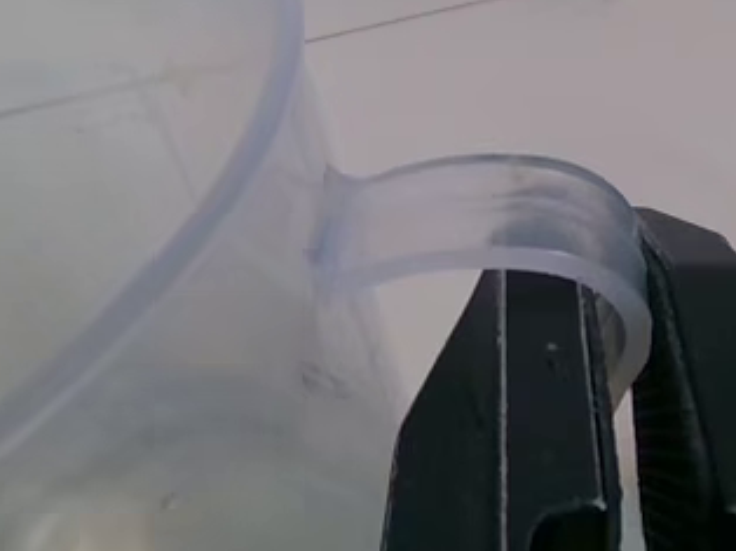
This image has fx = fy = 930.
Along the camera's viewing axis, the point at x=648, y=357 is 7.5 centimetres out.
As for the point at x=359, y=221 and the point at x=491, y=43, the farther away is the point at x=491, y=43.
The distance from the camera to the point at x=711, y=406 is 6.5 centimetres.
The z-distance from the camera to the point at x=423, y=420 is 6.8 centimetres.
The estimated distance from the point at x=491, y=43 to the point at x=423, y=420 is 23.0 centimetres.
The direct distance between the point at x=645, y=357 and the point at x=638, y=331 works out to 0.2 centimetres.
